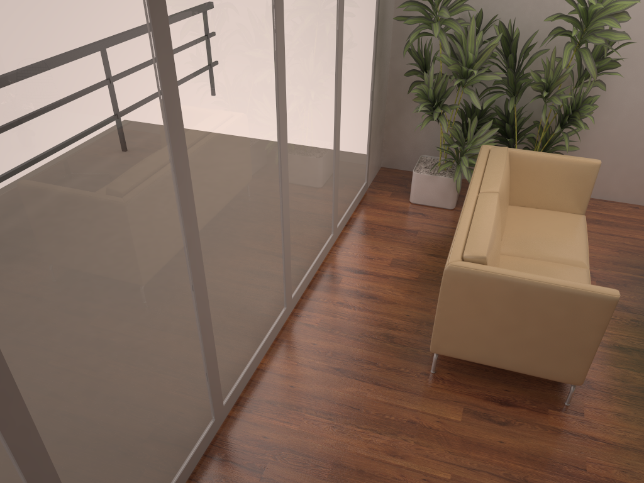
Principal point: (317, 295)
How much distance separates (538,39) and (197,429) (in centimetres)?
422

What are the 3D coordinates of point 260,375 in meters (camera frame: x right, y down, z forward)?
(-0.35, 0.49, 3.39)

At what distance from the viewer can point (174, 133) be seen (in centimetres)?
204

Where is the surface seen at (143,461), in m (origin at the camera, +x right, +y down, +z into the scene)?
(-0.73, 0.70, 2.34)

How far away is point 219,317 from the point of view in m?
2.76

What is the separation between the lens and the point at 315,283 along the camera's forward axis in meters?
4.16

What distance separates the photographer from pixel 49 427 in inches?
68.2

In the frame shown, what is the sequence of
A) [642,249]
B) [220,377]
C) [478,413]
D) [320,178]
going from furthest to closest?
[642,249]
[320,178]
[478,413]
[220,377]

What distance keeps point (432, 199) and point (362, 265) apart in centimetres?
120

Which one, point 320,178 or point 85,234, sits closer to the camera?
point 85,234

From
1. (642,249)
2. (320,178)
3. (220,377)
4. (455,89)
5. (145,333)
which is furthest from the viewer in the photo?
(455,89)

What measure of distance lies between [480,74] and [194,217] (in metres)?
2.94

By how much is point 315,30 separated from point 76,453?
258 cm

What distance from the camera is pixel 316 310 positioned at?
12.8 ft

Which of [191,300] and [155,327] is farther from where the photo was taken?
[191,300]

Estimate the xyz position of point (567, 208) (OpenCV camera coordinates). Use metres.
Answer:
(1.90, -0.66, 4.23)

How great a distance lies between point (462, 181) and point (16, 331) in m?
4.81

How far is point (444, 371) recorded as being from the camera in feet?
11.2

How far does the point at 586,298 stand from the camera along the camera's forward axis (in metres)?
2.78

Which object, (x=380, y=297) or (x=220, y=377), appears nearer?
(x=220, y=377)

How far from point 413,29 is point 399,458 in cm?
386

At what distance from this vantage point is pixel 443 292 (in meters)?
3.04

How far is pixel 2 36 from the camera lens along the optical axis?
1.30 metres
